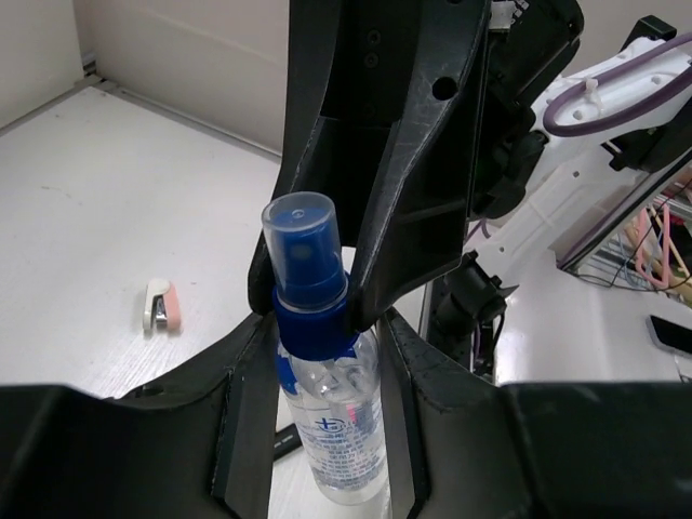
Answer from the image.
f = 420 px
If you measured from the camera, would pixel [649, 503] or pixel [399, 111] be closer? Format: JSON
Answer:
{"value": "pixel [649, 503]"}
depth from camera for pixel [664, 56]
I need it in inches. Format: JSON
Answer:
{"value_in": 13.2}
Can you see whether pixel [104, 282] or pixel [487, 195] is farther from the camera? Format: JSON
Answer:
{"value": "pixel [104, 282]"}
